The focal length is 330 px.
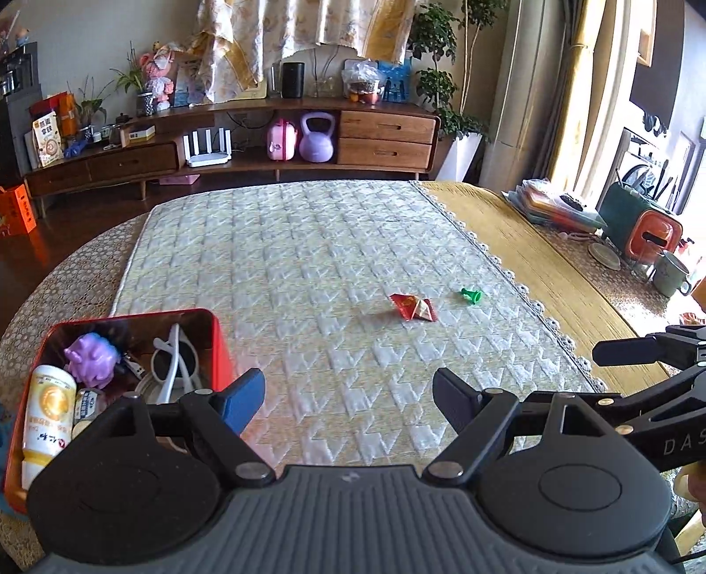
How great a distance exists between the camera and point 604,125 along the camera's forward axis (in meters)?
1.23

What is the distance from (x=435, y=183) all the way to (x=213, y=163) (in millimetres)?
1362

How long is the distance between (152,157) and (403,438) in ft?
5.85

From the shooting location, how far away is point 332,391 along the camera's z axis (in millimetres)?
280

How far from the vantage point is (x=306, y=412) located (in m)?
0.26

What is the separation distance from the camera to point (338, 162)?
1.61 meters

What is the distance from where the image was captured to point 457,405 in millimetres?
109

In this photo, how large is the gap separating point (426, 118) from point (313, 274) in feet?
4.88

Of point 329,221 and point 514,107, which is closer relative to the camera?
point 329,221

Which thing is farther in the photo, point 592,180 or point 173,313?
point 592,180

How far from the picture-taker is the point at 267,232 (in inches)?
18.45

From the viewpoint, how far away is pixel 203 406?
8.5 centimetres

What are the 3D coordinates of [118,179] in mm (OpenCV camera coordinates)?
(-1274, -635, 1415)

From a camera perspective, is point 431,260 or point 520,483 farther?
point 431,260

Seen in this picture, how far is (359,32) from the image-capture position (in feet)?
4.29

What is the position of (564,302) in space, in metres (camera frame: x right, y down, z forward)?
(0.312, 0.011, 0.406)

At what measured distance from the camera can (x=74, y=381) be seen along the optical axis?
0.20m

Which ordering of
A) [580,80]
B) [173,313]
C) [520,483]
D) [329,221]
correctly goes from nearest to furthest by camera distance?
1. [520,483]
2. [173,313]
3. [329,221]
4. [580,80]

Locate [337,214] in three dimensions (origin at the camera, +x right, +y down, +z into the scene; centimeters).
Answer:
(-1.9, -12.9, 52.3)

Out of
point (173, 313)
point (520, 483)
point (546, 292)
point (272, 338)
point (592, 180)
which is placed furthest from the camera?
point (592, 180)

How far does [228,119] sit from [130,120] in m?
0.59

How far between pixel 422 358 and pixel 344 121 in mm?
1483

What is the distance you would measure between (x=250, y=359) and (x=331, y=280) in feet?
0.48
